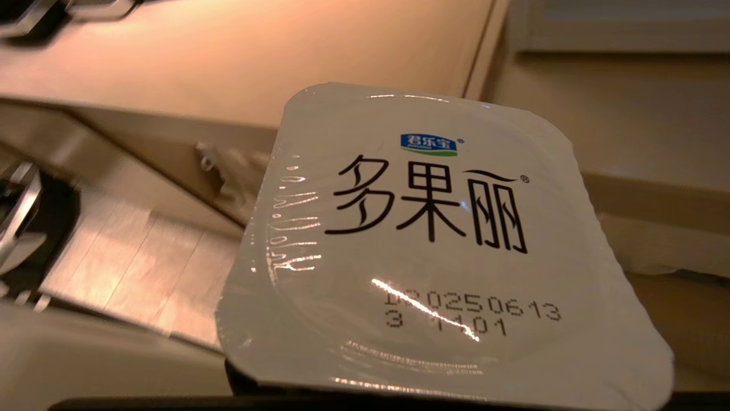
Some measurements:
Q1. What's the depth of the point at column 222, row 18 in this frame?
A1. Roughly 64 cm.

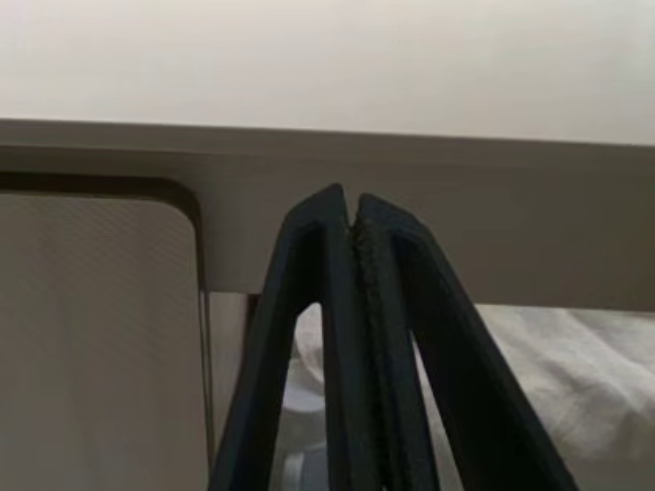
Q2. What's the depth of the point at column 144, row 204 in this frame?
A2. Roughly 44 cm.

